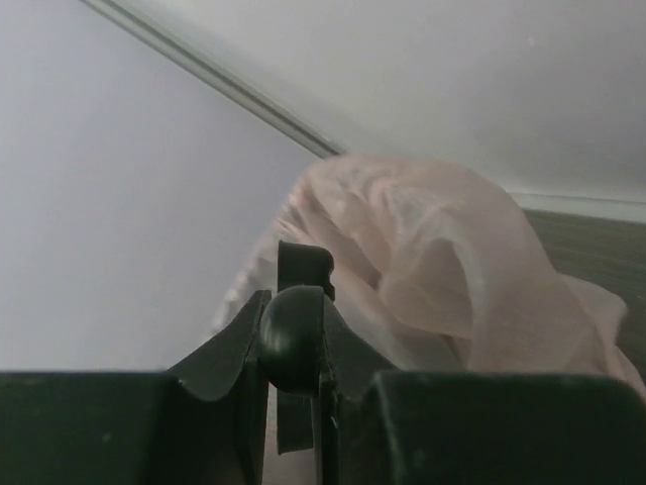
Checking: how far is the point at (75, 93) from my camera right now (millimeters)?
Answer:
619 millimeters.
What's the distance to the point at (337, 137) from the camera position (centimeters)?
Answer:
74.5 centimeters.
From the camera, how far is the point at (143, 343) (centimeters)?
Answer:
73.0 centimeters.
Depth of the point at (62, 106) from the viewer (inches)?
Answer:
24.2 inches.
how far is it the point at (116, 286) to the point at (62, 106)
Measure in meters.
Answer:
0.285 meters.
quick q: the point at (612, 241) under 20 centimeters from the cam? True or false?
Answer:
False.
